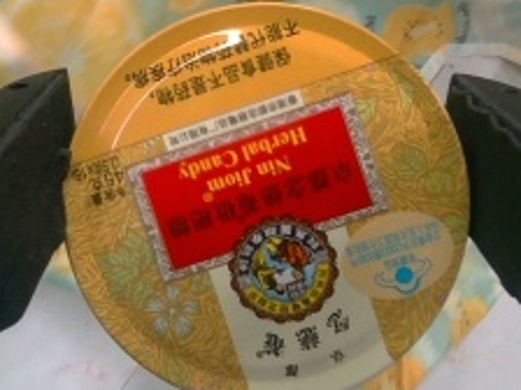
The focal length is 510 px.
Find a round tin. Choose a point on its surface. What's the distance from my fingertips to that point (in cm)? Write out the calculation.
Where the fingertips would meet: pixel (245, 129), depth ≈ 10.8 cm
Round tin: pixel (268, 203), depth ≈ 8.0 cm
Forward = object depth − fingertip depth = 8.0 − 10.8 = -2.8 cm
Right of the fingertips ≈ 0.2 cm
Down from the fingertips ≈ 1.3 cm
Distance = √(forward² + right² + down²) = √((-2.8)² + 0.2² + 1.3²) = 3.1 cm
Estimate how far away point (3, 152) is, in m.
0.068
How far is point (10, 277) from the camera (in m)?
0.069
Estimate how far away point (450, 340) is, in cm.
21.0
